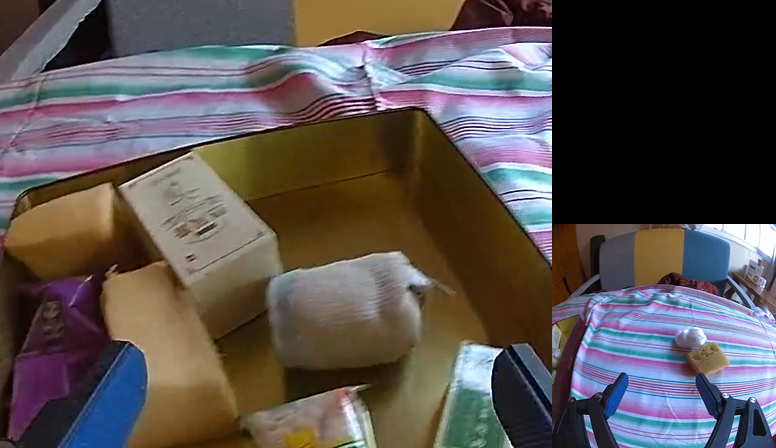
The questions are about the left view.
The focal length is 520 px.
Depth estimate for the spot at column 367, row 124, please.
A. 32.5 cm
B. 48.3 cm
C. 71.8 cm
A. 32.5 cm
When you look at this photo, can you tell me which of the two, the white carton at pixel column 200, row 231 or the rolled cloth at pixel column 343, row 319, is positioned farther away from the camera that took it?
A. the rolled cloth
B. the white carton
B. the white carton
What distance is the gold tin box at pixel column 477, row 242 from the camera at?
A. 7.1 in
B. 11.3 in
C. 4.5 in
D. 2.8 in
B. 11.3 in
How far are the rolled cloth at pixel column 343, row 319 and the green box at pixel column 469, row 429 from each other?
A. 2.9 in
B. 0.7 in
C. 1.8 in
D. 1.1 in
A. 2.9 in
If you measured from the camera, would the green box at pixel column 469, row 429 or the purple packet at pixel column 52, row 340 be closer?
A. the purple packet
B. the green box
B. the green box
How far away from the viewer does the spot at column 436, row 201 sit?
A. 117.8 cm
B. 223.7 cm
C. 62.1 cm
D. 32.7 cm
D. 32.7 cm
